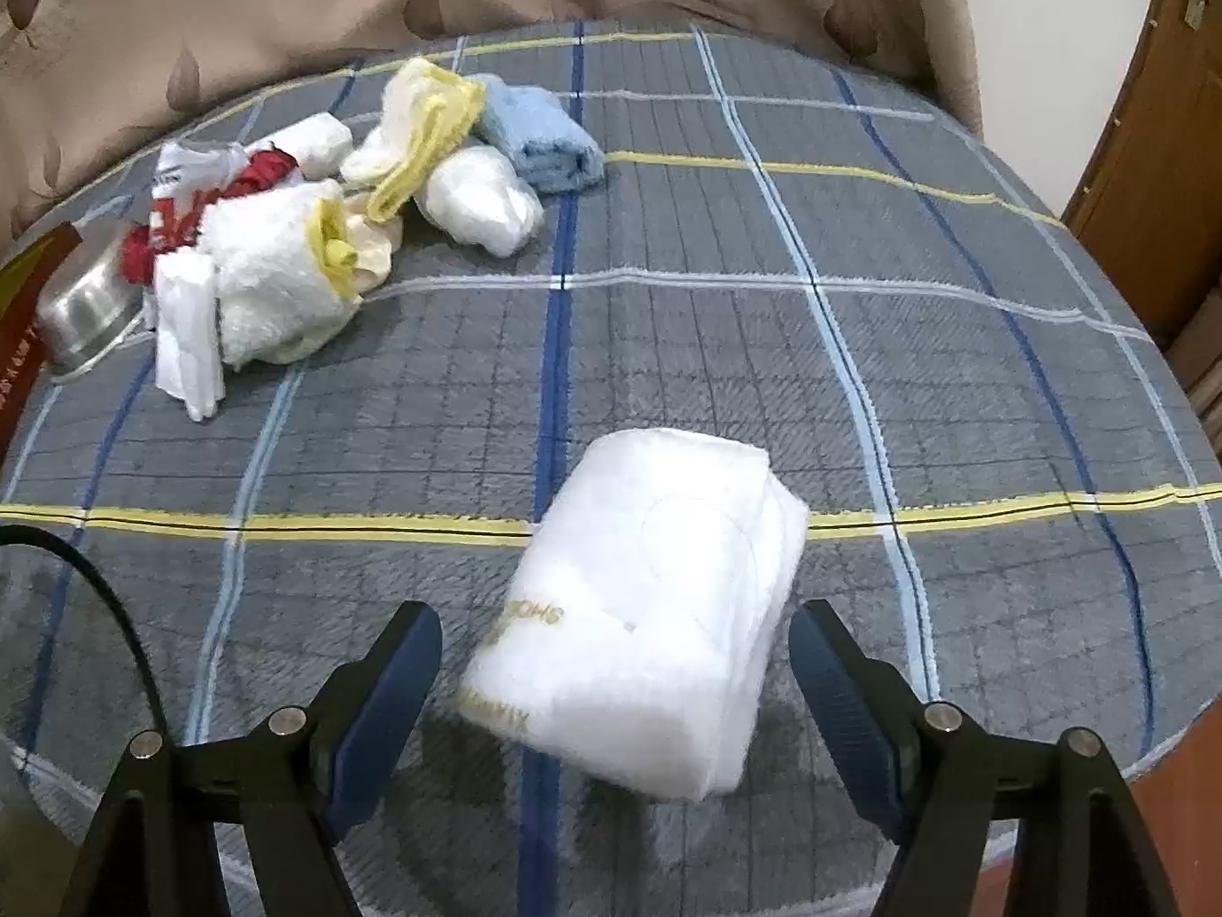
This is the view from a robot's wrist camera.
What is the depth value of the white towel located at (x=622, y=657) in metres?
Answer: approximately 0.105 meters
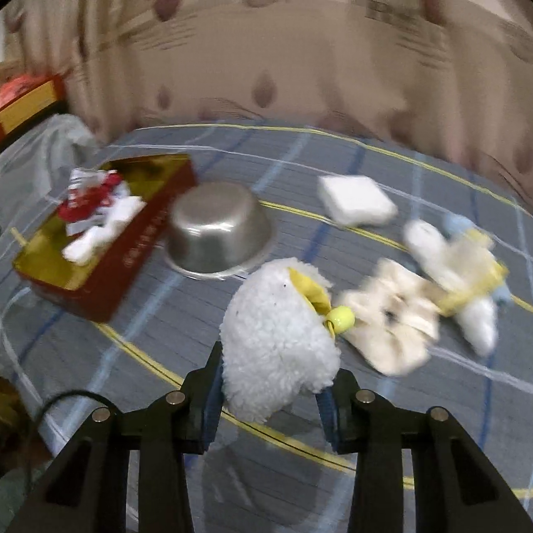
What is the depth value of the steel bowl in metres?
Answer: approximately 0.223 meters
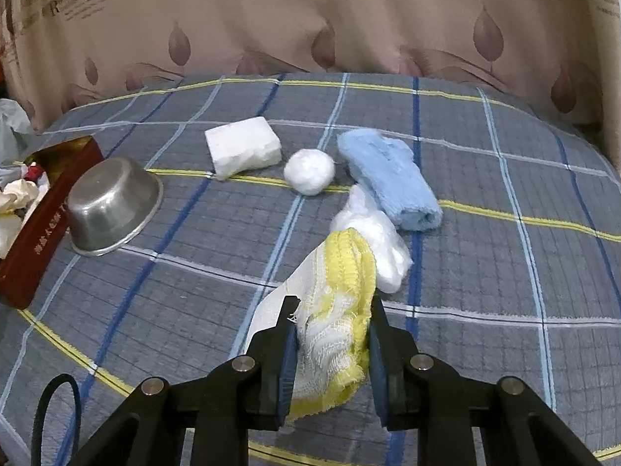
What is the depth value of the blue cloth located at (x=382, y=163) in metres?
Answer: approximately 0.246 meters
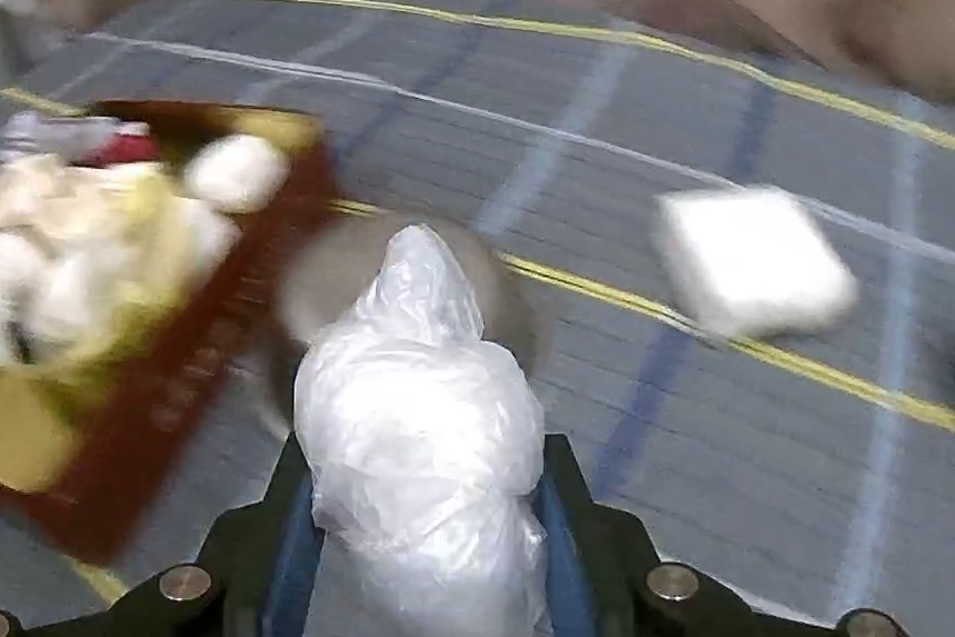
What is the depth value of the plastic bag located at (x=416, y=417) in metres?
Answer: approximately 0.101 meters
